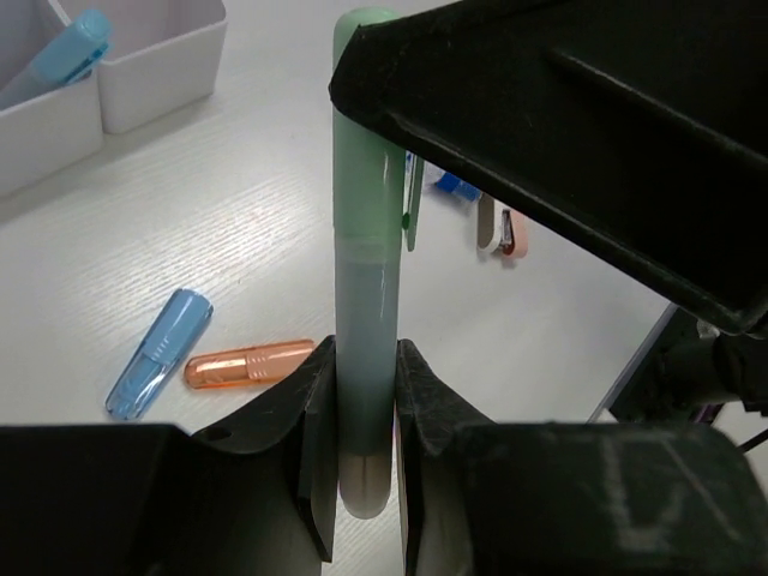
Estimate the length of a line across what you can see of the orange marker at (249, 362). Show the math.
Actual span ≈ 2.3 cm
Endpoints: (247, 348), (252, 384)
Apparent span = √((252 - 247)² + (384 - 348)²) = 36 px
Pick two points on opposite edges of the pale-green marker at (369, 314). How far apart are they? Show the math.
Actual span ≈ 1.3 cm
Endpoints: (336, 314), (396, 314)
Apparent span = 396 - 336 = 60 px
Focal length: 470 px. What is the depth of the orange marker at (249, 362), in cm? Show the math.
Distance = focal length · actual span / apparent span = 470 · 2.3 / 36 = 30.0 cm
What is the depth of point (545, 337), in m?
0.432
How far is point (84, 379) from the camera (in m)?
0.269
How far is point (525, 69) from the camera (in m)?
0.075
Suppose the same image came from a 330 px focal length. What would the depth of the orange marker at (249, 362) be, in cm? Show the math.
Distance = focal length · actual span / apparent span = 330 · 2.3 / 36 = 21.1 cm
